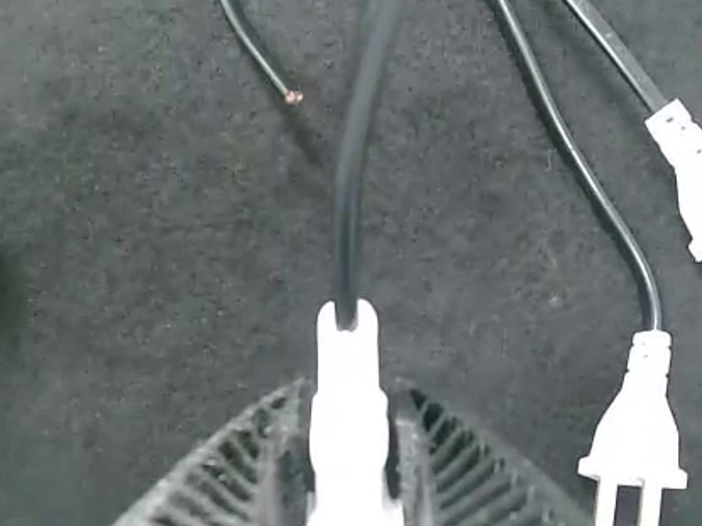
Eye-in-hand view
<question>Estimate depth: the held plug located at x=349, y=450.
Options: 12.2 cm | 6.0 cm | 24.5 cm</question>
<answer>12.2 cm</answer>
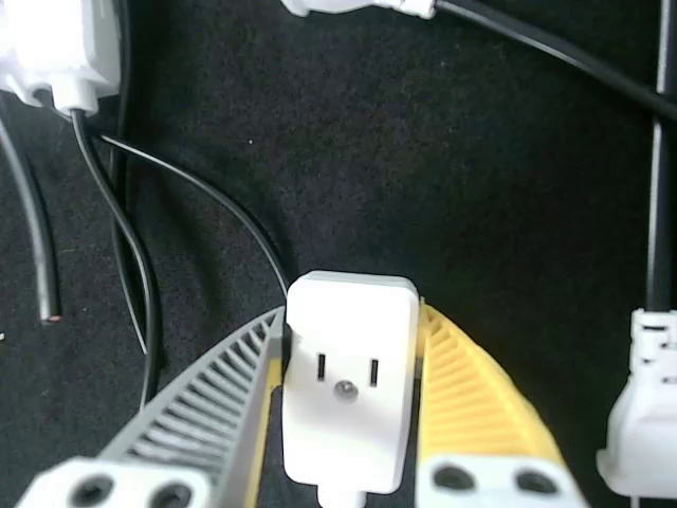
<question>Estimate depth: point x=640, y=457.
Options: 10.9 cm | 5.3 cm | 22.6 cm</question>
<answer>10.9 cm</answer>
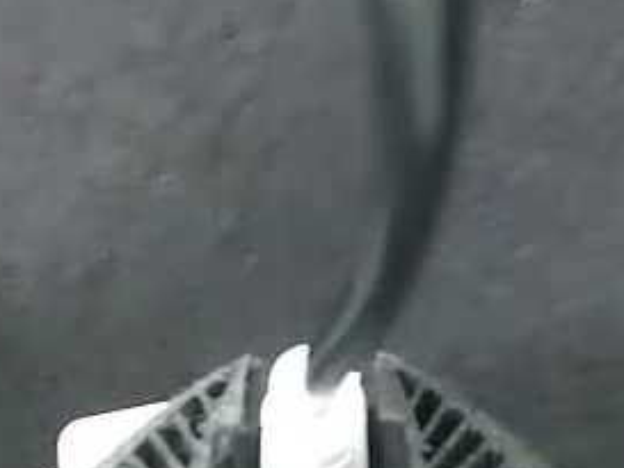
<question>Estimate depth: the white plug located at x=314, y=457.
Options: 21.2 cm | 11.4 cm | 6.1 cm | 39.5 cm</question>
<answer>11.4 cm</answer>
